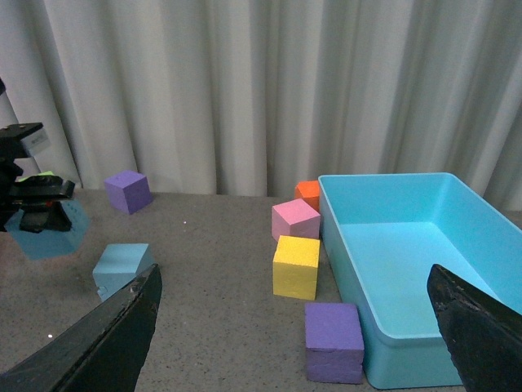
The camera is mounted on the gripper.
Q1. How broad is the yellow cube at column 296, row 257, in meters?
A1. Approx. 0.058 meters.

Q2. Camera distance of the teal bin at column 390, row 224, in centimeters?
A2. Approx. 60.9 centimeters.

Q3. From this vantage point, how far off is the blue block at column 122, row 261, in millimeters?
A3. Approx. 431 millimeters.

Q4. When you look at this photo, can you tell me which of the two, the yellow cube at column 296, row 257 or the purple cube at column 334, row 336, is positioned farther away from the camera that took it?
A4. The yellow cube.

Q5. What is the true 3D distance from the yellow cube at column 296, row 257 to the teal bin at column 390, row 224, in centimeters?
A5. Approx. 26.1 centimeters.

